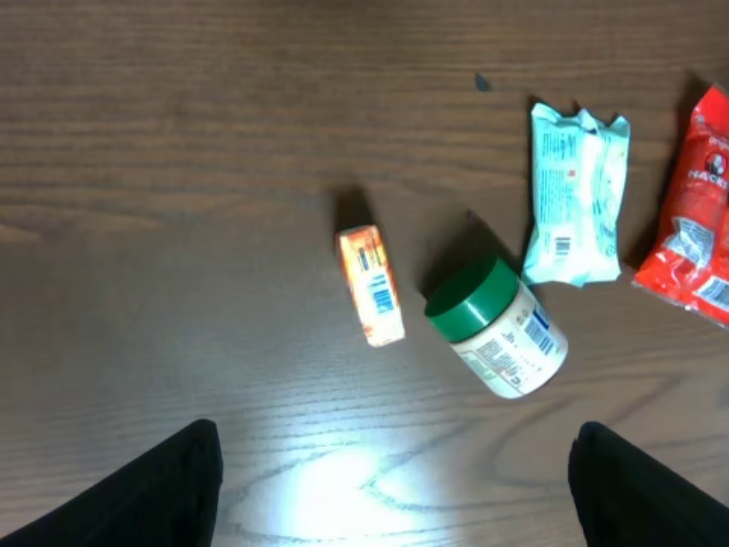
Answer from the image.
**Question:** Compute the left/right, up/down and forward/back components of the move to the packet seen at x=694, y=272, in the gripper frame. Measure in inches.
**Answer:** right: 9.2, down: 3.7, forward: 10.7

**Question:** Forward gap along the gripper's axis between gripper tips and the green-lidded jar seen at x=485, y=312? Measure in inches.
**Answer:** 7.9

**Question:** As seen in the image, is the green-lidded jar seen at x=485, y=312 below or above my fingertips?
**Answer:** Above.

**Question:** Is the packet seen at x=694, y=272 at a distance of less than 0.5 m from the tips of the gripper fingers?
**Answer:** Yes.

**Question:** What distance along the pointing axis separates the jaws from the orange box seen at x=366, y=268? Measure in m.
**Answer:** 0.207

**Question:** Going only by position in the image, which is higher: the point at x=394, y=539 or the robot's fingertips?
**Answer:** The robot's fingertips.

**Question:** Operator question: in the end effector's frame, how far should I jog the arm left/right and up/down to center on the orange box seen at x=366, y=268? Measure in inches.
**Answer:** left: 0.6, down: 2.4

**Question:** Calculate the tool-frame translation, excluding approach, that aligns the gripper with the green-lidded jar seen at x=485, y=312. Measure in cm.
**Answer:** right: 5.9, down: 8.7

